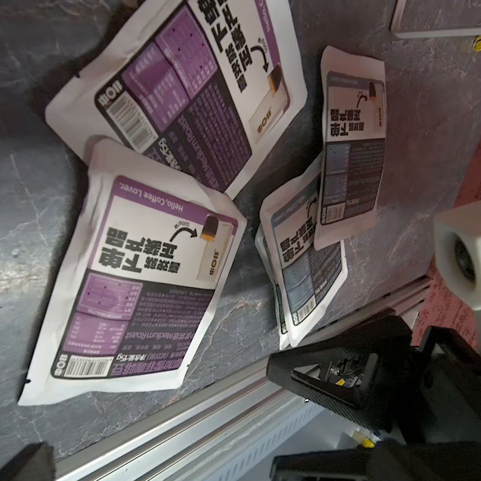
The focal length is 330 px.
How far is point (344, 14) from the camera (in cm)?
21.6
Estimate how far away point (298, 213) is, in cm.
22.9
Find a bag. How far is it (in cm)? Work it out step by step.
Pixel: (153, 244)
Edges: (109, 391), (173, 173)
Apparent size = √((173 − 109)² + (391 − 173)²) = 227 px
Actual size ≈ 11.4 cm
Distance from the camera = focal length × actual size / apparent size = 330 × 11.4 / 227 = 16.6 cm
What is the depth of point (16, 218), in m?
0.13
